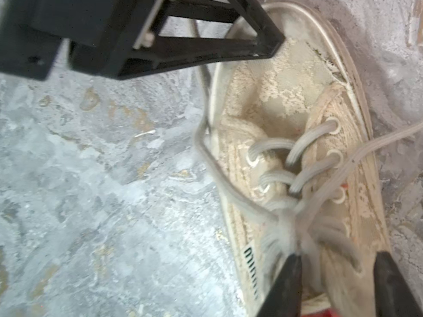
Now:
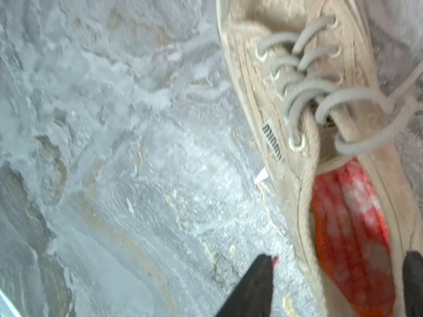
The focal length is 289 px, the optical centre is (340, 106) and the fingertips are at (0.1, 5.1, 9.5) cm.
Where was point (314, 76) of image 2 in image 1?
[309, 196]
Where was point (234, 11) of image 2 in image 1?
[229, 107]
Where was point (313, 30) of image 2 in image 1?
[313, 137]
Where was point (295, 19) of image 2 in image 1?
[293, 115]
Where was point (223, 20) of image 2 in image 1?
[216, 116]
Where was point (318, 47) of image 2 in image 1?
[317, 159]
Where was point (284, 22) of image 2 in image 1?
[280, 118]
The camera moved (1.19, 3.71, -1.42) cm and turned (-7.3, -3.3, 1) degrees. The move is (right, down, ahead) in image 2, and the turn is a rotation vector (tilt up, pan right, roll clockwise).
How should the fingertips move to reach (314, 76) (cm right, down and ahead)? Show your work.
Match in image 1: (309, 196)
Lens distortion: small, but non-square pixels can throw off triangulation
Estimated depth ≈ 15.5 cm
Right of the camera = (x − centre x) × depth ÷ focal length = (314 − 340) × 15.5 ÷ 289 = -1.4 cm
Down from the camera = (y − centre y) × depth ÷ focal length = (76 − 106) × 15.5 ÷ 289 = -1.6 cm
From the fingertips = (right, down, depth) − fingertips = (-1.4, -1.6, 15.5) − (0.1, 5.1, 9.5) = (-1.5, -6.7, 6.0) cm
Between the fingers? no
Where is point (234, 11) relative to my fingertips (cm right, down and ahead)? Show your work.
Match in image 1: (229, 107)
Lens distortion: small, but non-square pixels can throw off triangulation
Estimated depth ≈ 18.3 cm
Right of the camera ≈ -6.7 cm
Down from the camera ≈ -5.6 cm
From the fingertips = (right, down, depth) − fingertips = (-6.7, -5.6, 18.3) − (0.1, 5.1, 9.5) = (-6.8, -10.7, 8.8) cm
Between the fingers? no
